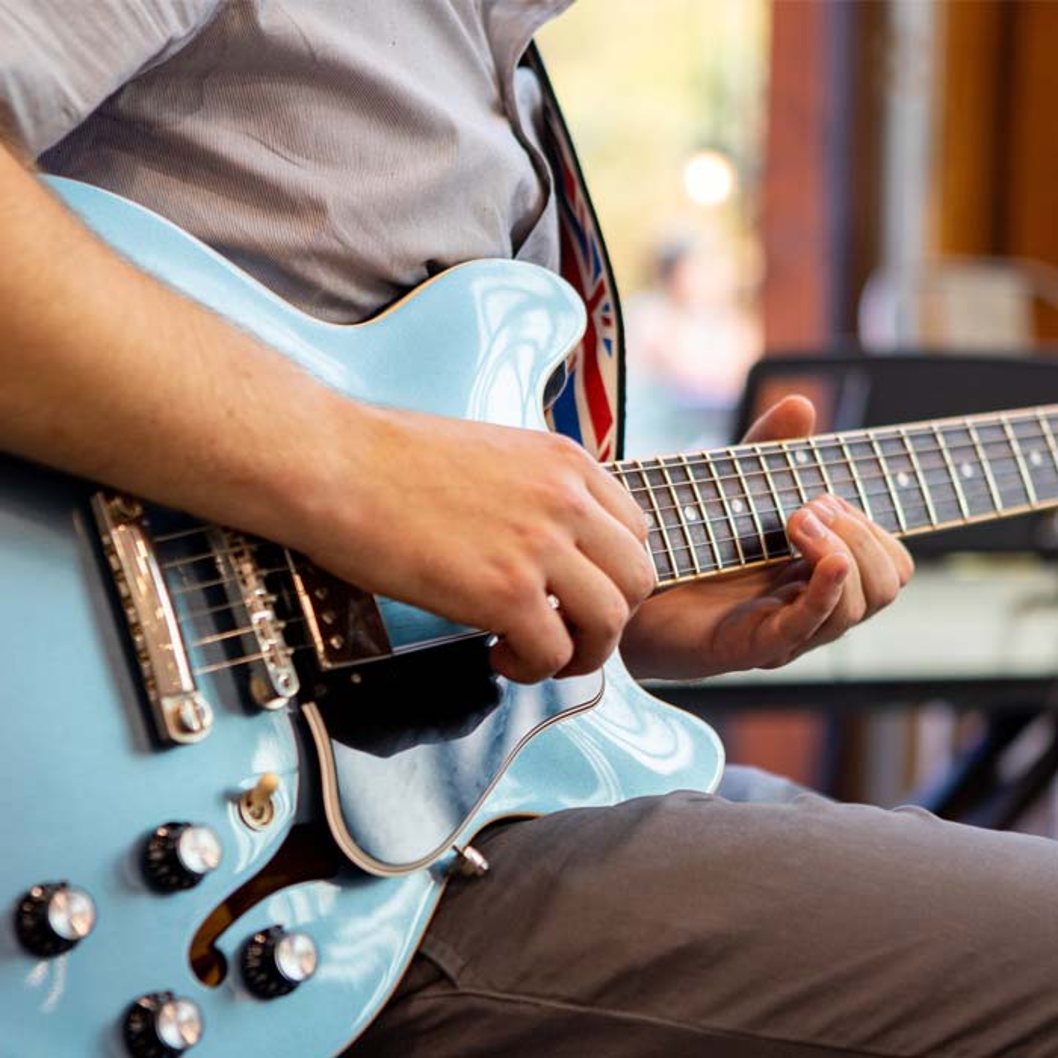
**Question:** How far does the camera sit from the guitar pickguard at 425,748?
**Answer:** 32.2 inches

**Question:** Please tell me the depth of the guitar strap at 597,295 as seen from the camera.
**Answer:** 41.1 inches

